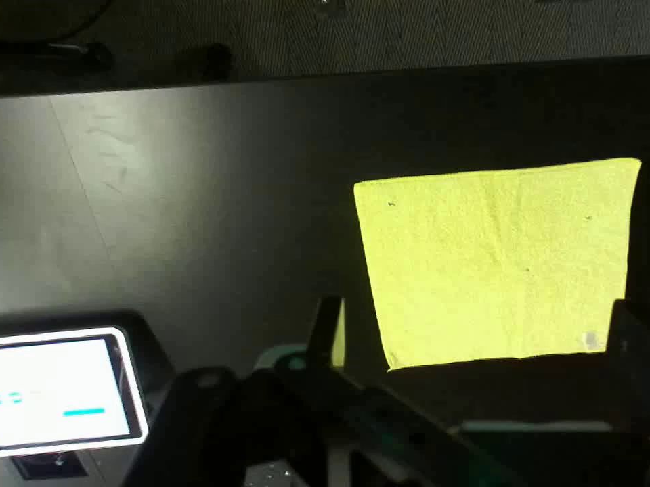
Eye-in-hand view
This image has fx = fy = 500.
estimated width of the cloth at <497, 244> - 14.1 in.
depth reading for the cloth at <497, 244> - 26.7 in.
